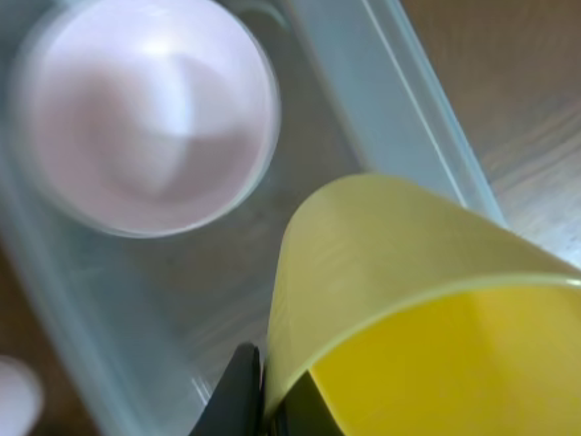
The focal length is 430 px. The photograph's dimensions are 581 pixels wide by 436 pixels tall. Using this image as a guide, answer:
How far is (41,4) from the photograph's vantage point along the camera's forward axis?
0.875 feet

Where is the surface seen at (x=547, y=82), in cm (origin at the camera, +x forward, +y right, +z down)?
(29.4, 17.3, -9.1)

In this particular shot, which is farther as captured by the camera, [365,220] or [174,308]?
[174,308]

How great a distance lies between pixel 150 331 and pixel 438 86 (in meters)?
0.25

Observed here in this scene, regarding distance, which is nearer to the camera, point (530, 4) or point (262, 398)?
point (262, 398)

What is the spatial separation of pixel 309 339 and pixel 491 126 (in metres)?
0.27

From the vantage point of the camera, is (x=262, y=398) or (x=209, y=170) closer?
(x=262, y=398)

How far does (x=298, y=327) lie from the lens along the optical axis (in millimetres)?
78

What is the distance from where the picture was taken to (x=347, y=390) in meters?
0.12

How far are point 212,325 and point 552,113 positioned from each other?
268 mm

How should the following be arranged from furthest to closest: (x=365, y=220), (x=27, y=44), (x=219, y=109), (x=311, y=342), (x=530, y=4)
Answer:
(x=530, y=4)
(x=27, y=44)
(x=219, y=109)
(x=365, y=220)
(x=311, y=342)

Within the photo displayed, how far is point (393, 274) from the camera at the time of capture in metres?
0.08

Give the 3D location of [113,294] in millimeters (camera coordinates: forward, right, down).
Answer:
(273, -115, 50)

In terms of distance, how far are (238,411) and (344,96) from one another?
0.813ft

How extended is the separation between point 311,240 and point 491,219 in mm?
220

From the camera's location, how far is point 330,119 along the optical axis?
282 mm

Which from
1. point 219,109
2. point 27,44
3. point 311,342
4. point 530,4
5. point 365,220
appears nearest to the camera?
point 311,342

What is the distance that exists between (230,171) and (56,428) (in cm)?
20.8

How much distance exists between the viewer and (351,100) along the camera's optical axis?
283mm

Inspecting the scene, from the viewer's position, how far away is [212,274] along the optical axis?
27.8 cm

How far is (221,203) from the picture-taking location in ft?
0.70

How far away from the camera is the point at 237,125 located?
222mm

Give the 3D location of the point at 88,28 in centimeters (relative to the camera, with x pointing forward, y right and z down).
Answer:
(20.0, -9.7, -9.1)
